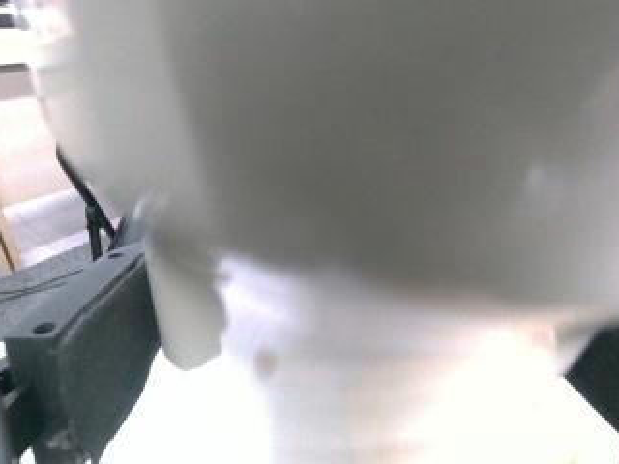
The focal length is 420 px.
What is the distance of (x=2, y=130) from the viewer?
1264 millimetres

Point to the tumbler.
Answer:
(401, 194)

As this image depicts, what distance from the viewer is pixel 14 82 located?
123.0 cm

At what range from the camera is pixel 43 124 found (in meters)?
1.340

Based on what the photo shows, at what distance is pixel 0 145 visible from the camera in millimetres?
1278

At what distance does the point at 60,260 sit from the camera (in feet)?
5.076
